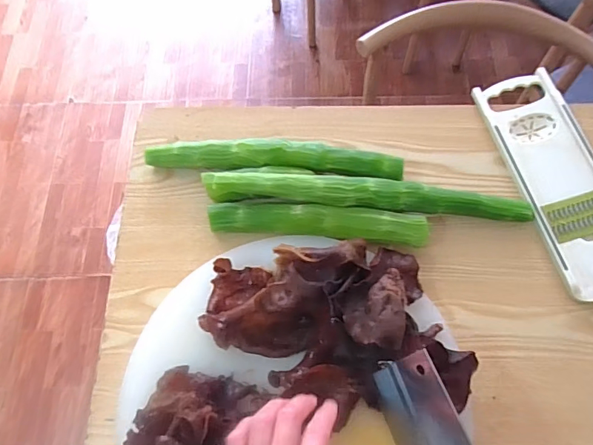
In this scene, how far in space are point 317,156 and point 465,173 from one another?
206mm

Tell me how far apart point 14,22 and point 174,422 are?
184.2 centimetres

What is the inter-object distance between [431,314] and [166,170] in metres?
0.38

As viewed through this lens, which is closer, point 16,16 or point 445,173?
point 445,173

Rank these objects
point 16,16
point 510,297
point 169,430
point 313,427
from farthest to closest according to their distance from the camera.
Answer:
point 16,16 → point 510,297 → point 169,430 → point 313,427

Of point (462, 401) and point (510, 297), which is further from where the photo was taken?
point (510, 297)

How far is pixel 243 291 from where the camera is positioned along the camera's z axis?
514 mm

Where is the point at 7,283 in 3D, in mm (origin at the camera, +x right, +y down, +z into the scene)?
(-837, 177, 1359)

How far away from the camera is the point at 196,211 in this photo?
1.920 ft

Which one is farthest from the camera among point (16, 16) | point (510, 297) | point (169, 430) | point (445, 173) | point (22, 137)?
point (16, 16)

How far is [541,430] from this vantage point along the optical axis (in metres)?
0.47

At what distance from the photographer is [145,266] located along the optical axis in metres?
0.56

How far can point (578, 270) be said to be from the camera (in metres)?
0.52

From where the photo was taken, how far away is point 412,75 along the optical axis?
5.059 ft

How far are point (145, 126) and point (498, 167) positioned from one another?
47.9cm

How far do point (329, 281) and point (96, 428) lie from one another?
0.30 m

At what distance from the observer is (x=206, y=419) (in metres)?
0.42

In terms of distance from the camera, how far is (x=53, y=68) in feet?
5.37

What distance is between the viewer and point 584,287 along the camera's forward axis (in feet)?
1.67

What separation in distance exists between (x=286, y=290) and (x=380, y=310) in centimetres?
10.0

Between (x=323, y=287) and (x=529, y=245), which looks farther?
(x=529, y=245)

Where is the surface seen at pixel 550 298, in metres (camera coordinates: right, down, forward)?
(0.302, 0.090, 0.520)

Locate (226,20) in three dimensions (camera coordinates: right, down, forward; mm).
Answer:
(-262, -757, 1713)
